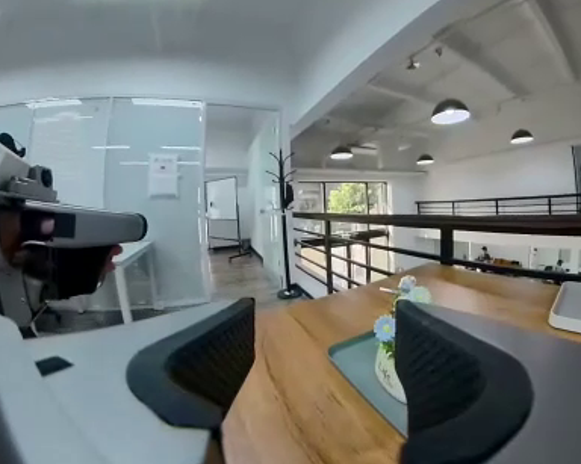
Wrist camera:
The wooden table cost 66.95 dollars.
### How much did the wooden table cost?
66.95 dollars.

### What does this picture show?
A robot gripper's view of a wooden table with a small pot of flowers on a tray, in a bright office with glass walls and a railing.

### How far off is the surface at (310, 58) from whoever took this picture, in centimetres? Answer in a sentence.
I'd say 219.7 centimetres.

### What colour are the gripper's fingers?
Black.

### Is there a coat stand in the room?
Yes, there is.

